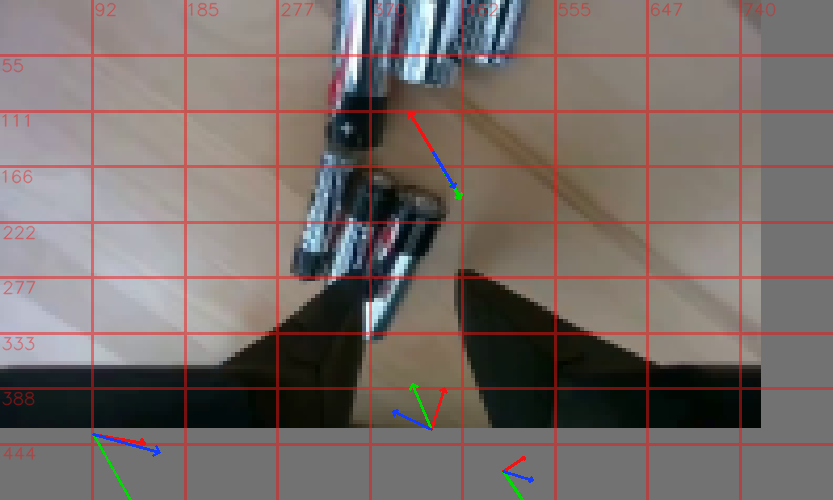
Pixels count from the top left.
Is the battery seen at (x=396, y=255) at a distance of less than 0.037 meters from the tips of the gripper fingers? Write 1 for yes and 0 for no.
1
